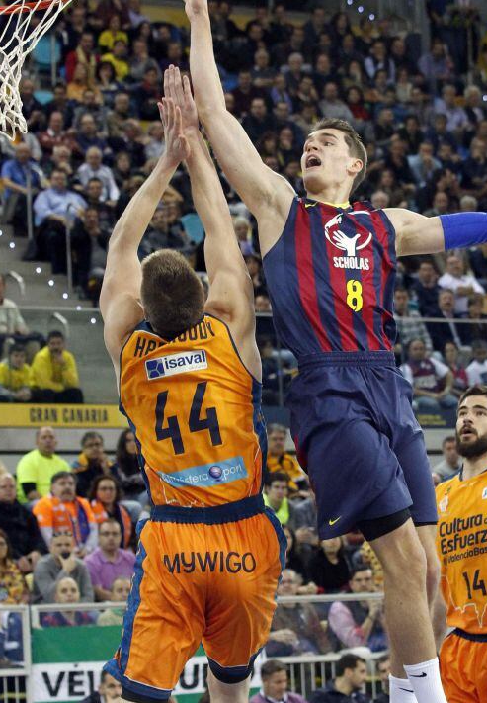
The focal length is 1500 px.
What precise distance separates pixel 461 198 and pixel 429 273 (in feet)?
10.4

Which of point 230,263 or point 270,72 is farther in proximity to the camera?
point 270,72

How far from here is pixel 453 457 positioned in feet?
51.0

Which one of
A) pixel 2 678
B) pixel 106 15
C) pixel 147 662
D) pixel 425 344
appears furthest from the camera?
pixel 106 15

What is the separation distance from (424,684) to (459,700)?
4.98ft

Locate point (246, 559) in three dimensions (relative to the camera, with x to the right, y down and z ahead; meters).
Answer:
(0.01, 0.91, 6.52)

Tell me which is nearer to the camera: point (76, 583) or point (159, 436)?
point (159, 436)

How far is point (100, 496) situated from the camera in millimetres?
13580

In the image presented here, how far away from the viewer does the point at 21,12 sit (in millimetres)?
8352

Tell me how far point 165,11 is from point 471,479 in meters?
16.4

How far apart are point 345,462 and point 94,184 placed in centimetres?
1163

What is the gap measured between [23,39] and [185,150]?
1.72m

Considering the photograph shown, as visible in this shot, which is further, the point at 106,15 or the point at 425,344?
the point at 106,15

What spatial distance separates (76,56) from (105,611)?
9.97m

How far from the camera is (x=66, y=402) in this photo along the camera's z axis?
1505cm

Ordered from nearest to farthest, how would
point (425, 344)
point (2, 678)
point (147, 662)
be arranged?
point (147, 662) → point (2, 678) → point (425, 344)

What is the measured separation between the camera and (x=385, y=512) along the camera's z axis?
628 centimetres

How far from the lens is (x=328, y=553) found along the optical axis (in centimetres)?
1363

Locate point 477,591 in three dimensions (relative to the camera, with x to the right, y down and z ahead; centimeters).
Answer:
(126, 130, 802)

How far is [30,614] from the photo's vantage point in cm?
1147

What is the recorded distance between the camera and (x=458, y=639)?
8.01 metres

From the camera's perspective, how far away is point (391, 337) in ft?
22.4

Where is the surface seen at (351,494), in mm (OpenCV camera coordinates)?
(450, 599, 6244)
